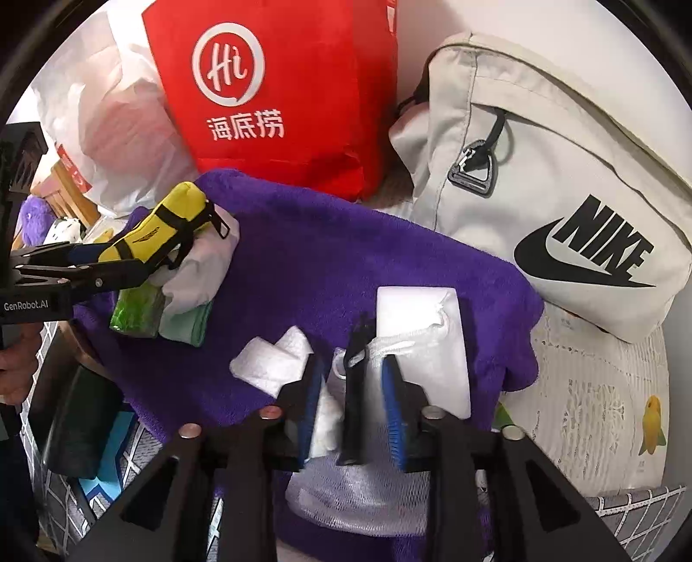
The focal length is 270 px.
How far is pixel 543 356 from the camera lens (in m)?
0.159

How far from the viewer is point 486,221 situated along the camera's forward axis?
6.37 inches

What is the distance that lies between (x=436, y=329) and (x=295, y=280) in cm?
11.3

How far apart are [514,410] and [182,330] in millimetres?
238

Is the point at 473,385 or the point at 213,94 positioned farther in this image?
the point at 213,94

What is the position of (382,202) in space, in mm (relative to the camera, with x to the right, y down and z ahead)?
(32, -92, 257)

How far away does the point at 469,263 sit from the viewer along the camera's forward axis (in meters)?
0.168

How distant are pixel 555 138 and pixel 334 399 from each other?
8.33 inches

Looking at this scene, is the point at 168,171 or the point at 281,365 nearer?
the point at 281,365

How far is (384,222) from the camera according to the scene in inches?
7.50

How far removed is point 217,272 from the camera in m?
0.184

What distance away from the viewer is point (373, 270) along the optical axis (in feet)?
0.646

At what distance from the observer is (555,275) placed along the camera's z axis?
0.150 metres

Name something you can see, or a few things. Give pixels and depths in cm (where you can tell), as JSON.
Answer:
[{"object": "beige Nike bag", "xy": [553, 182], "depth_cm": 12.3}, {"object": "purple towel", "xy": [328, 255], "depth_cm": 20.9}, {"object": "white mesh drawstring bag", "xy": [371, 488]}, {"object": "dark box", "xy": [82, 427]}, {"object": "white folded pack", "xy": [419, 341], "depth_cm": 13.1}]

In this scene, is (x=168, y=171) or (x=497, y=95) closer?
(x=497, y=95)

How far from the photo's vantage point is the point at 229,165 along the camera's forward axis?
243 millimetres

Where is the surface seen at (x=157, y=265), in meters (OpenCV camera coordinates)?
(-0.140, -0.021, 0.154)

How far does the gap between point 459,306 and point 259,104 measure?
22.2 cm
